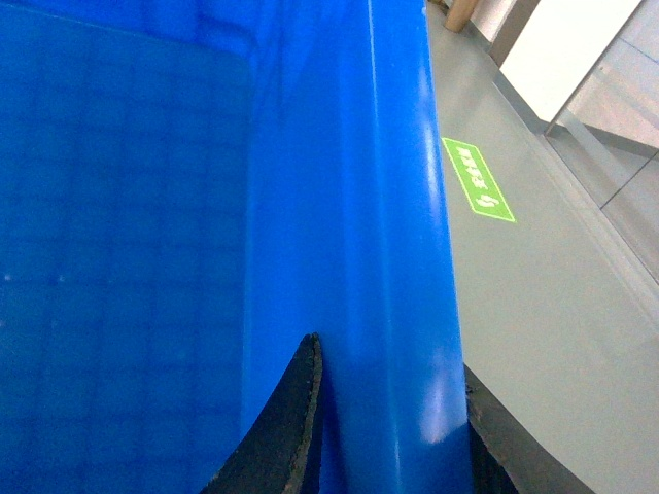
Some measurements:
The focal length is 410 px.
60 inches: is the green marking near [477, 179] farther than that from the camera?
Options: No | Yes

Yes

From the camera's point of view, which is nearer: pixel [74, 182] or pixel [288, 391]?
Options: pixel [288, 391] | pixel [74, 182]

pixel [288, 391]

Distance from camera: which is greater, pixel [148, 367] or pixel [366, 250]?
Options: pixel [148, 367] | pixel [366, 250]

pixel [148, 367]

